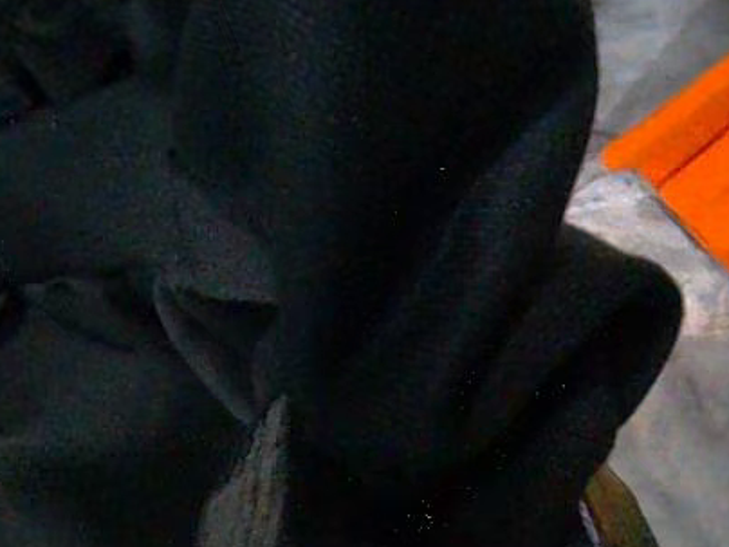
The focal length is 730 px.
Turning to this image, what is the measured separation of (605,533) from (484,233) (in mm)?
29

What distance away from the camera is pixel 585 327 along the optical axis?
0.065 m

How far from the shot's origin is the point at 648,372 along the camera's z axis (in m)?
0.068

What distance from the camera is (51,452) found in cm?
11.8

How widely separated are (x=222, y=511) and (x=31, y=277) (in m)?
0.081

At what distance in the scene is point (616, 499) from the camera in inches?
2.63

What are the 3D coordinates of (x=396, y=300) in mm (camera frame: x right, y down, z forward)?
(3, 3, 66)

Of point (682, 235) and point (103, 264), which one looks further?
point (682, 235)

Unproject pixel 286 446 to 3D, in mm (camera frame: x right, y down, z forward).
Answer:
(-7, 16, 65)

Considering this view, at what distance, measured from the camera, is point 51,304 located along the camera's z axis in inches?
5.04

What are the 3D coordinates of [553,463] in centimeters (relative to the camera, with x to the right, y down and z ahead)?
(1.7, 1.7, 6.5)

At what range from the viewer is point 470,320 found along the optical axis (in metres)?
0.063

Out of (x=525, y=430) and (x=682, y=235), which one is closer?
(x=525, y=430)

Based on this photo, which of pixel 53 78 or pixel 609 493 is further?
pixel 53 78

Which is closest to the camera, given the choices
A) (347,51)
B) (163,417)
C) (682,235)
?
(347,51)

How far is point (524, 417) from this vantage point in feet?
0.216

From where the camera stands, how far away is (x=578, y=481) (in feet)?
0.214

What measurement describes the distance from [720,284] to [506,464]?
1070mm

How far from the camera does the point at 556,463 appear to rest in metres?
0.065

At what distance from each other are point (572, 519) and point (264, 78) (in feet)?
0.156

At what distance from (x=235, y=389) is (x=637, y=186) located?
1056 mm

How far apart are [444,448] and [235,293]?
0.041 meters

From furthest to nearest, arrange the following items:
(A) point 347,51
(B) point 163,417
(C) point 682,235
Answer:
1. (C) point 682,235
2. (B) point 163,417
3. (A) point 347,51
